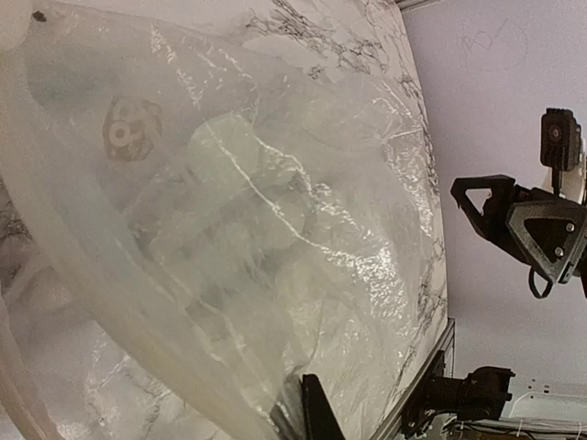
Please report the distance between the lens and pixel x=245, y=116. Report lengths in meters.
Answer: About 0.205 meters from the camera.
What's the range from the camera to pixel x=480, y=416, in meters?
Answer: Around 0.356 meters.
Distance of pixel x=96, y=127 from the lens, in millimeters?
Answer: Roughly 128 millimeters.
